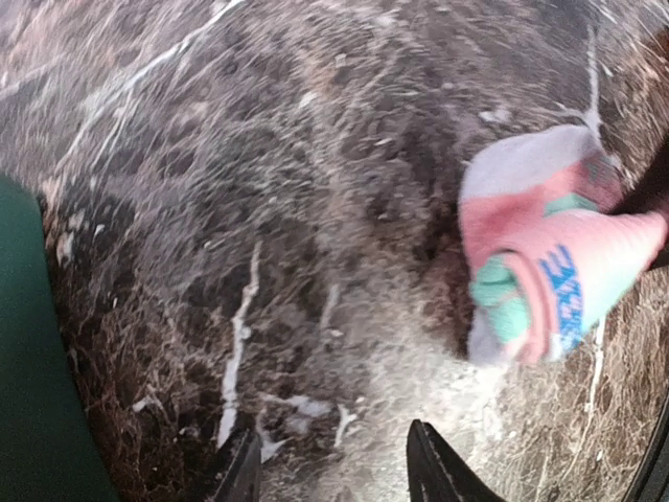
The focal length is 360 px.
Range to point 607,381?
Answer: 5.3 inches
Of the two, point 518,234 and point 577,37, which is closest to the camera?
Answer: point 518,234
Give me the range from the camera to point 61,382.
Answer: 4.7 inches
